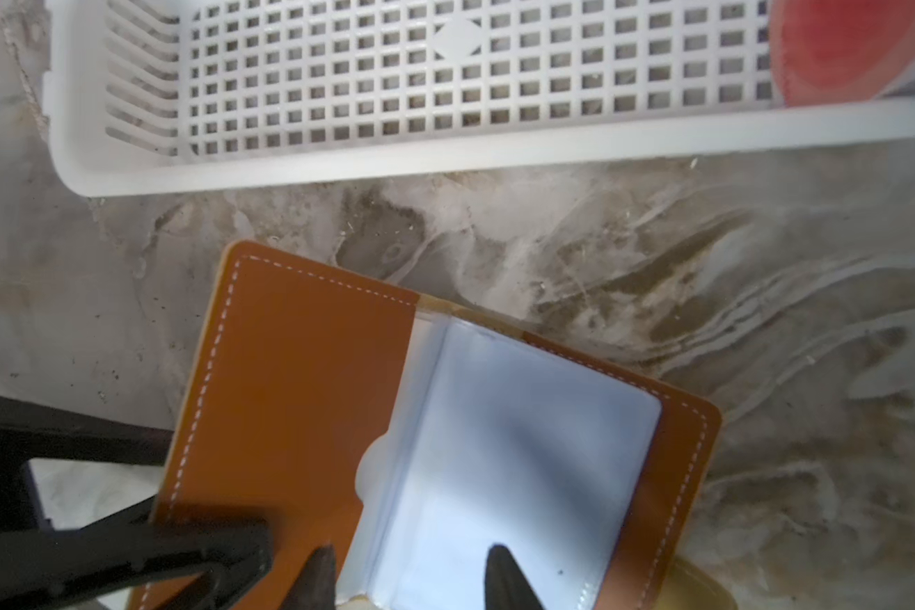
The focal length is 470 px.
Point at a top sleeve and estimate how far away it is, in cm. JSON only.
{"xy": [519, 458], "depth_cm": 14.1}
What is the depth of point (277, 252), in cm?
11.3
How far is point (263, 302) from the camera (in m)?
0.113
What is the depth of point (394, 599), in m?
0.156
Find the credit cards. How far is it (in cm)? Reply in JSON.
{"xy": [293, 401], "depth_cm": 12.3}
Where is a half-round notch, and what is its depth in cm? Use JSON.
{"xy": [367, 472], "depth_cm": 14.4}
